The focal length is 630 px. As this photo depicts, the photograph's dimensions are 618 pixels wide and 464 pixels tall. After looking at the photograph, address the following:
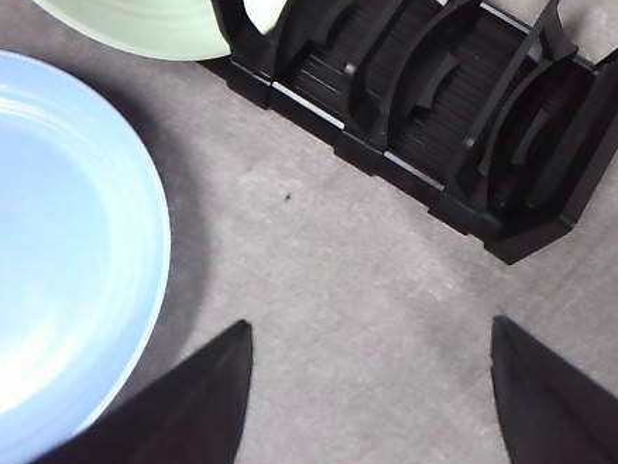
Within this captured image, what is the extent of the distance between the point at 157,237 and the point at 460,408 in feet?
0.53

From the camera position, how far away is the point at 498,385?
0.372ft

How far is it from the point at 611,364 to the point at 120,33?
27.4cm

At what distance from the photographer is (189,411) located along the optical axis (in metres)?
0.09

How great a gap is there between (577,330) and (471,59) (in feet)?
0.49

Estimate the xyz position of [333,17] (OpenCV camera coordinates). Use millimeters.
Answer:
(13, -112, 326)

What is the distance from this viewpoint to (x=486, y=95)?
0.33 m

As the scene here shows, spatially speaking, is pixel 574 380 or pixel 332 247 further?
pixel 332 247

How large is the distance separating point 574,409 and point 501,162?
23.9cm

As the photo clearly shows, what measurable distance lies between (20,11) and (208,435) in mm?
310

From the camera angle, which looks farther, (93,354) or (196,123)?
(196,123)

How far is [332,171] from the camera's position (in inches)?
12.74

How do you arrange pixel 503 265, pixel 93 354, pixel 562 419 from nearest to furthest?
1. pixel 562 419
2. pixel 93 354
3. pixel 503 265

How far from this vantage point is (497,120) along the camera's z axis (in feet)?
1.00

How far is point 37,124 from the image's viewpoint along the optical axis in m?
0.32

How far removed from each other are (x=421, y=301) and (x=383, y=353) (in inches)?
1.23

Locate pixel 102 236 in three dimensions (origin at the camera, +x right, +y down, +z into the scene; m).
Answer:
(-0.096, 0.001, 0.309)

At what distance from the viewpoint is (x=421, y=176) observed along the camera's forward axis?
11.88 inches

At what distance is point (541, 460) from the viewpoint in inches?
3.74

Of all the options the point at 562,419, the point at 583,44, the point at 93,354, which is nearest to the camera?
the point at 562,419

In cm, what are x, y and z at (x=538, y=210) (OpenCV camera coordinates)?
(9.9, -0.9, 26.6)

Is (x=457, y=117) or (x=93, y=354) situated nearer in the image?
(x=93, y=354)

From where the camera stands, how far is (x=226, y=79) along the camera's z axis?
32.6 centimetres
